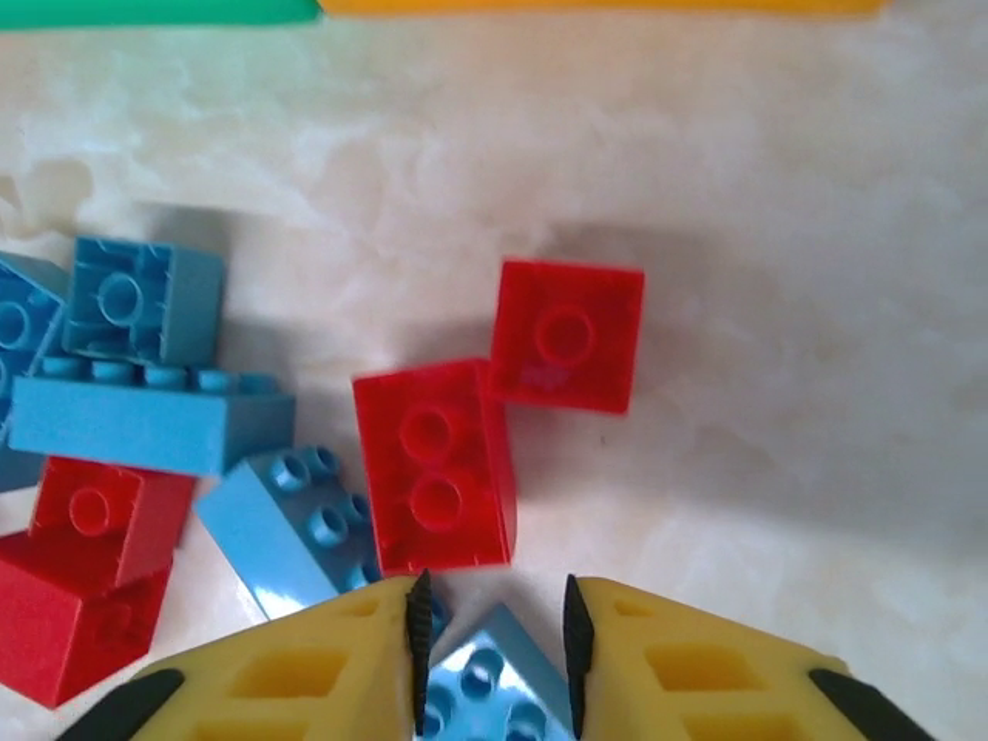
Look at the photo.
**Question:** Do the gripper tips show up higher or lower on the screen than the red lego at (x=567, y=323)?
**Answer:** lower

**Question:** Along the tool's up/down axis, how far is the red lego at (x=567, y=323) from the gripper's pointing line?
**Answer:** 2.4 cm up

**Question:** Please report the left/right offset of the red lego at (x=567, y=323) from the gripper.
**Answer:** 1.6 cm right

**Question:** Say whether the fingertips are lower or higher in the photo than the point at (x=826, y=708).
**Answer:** higher

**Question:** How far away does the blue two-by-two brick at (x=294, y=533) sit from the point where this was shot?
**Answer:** about 13.8 cm

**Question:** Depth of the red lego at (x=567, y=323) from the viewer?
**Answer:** about 13.5 cm

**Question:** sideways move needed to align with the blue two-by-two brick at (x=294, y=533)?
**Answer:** 4.6 cm left

